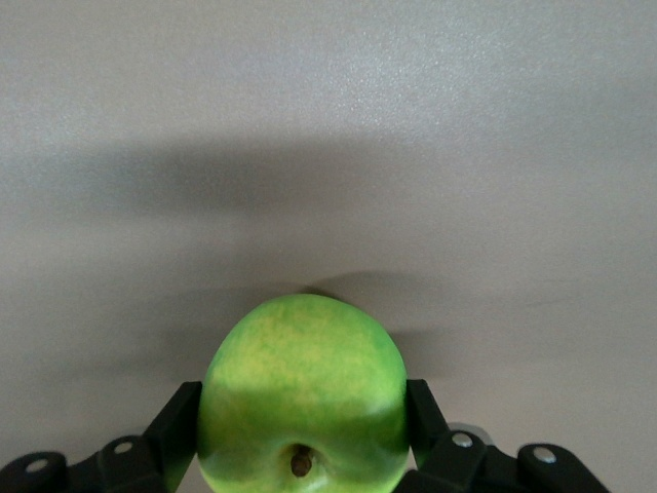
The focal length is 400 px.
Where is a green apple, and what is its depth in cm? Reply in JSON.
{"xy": [302, 410], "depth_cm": 12.6}
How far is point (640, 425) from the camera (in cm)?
20.0
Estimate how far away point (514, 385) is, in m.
0.194
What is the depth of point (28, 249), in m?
0.174
